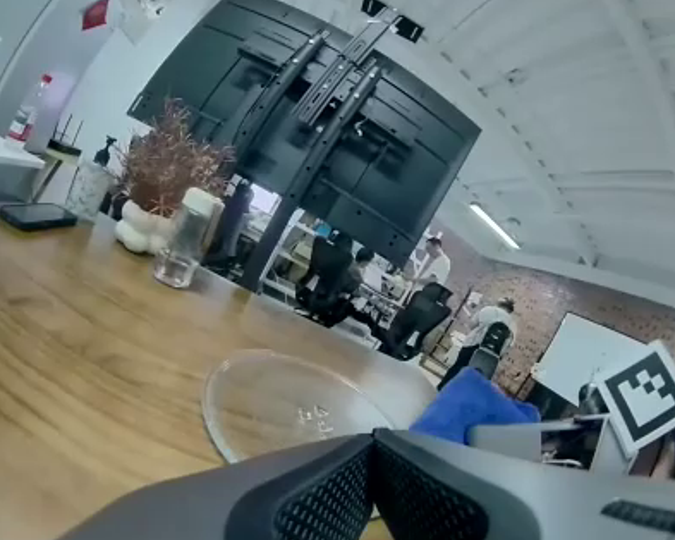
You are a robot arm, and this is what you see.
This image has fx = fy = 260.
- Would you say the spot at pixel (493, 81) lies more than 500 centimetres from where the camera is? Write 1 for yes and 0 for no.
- 0
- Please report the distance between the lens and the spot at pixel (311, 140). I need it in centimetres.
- 84 centimetres.
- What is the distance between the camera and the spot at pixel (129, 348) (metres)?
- 0.23 metres.
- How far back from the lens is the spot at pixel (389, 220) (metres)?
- 0.92 metres.
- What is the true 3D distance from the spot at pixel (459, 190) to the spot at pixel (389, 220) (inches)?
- 153 inches.
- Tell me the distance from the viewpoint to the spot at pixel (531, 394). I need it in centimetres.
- 223 centimetres.
